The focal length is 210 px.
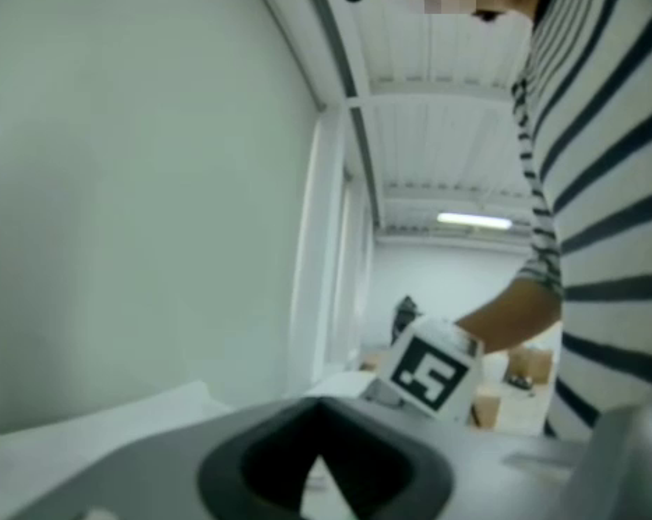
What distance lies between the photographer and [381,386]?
17.4cm

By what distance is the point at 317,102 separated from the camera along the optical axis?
57.12 inches

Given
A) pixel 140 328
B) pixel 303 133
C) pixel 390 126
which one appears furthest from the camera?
pixel 390 126

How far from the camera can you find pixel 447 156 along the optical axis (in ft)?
7.158

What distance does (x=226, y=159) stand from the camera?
2.165 feet

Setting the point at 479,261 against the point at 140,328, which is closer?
the point at 140,328

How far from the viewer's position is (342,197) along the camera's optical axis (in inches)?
90.62

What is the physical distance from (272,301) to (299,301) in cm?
24.8

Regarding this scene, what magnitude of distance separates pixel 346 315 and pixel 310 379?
1045 millimetres

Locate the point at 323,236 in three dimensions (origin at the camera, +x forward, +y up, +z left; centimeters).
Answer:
(125.6, 14.2, 1.6)

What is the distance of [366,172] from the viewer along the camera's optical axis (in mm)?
2505

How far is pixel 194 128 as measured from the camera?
0.518m

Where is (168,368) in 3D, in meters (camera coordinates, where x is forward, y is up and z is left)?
(0.426, -0.277, 0.420)

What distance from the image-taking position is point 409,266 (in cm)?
386.9

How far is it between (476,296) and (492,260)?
0.804 meters

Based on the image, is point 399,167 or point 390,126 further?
point 399,167

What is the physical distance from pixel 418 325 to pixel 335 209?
1.251 meters

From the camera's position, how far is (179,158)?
0.481 metres

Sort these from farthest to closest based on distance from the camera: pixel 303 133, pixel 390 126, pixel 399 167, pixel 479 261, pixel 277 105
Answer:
pixel 479 261
pixel 399 167
pixel 390 126
pixel 303 133
pixel 277 105

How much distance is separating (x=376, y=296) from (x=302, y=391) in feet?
9.816

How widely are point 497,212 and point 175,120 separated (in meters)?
3.740

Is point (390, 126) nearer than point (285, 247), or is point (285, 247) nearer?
point (285, 247)

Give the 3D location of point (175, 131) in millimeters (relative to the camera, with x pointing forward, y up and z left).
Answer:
(456, 359, 393)
